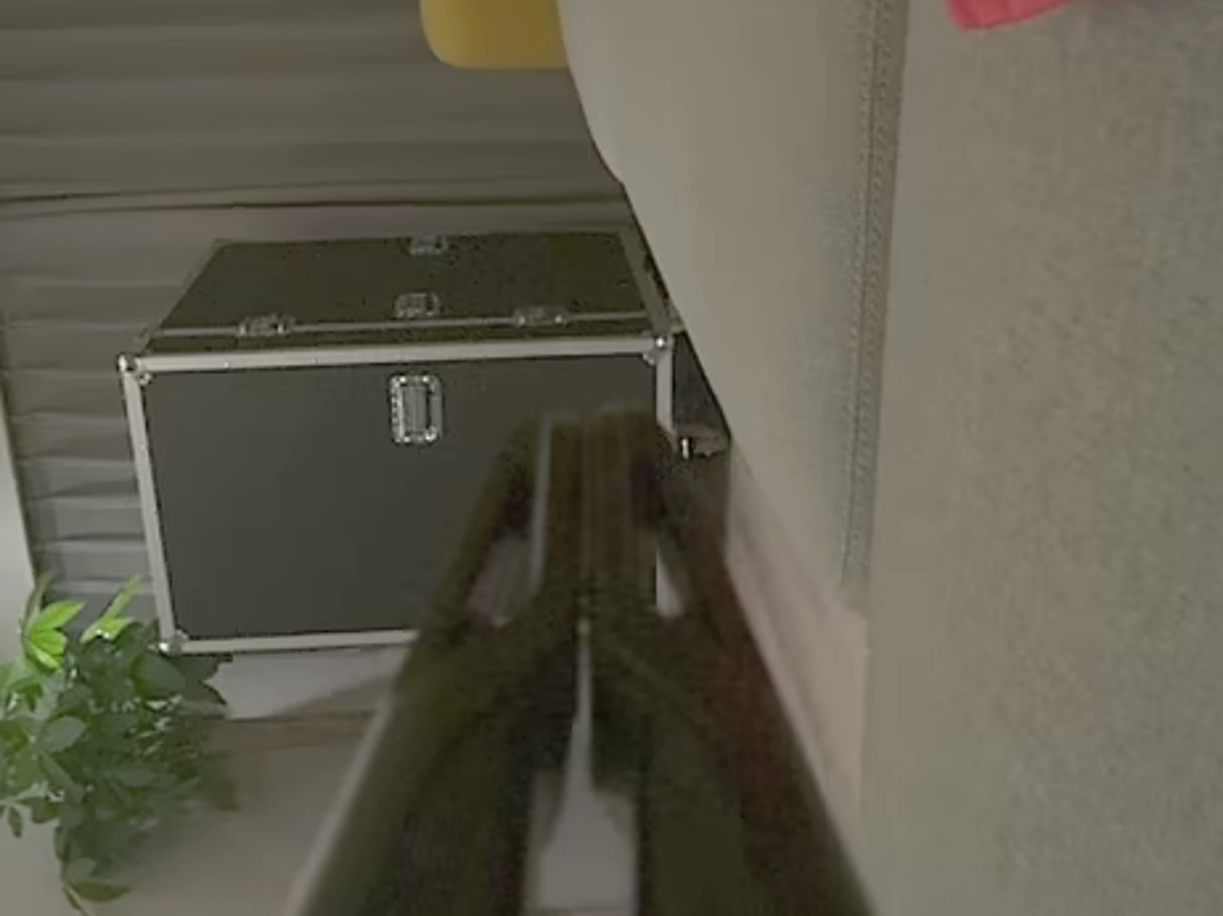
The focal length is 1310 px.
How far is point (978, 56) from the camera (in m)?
0.31
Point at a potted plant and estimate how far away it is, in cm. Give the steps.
Position in the image: (96, 713)
Edge pixels: (12, 659), (184, 817)
Apparent size = sqrt((184 - 12)^2 + (817 - 659)^2) = 234 px
Actual size: about 61.4 cm
Distance from the camera = focal length * actual size / apparent size = 1310 * 61.4 / 234 = 343.7 cm
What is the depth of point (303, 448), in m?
2.77
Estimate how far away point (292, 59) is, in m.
3.59
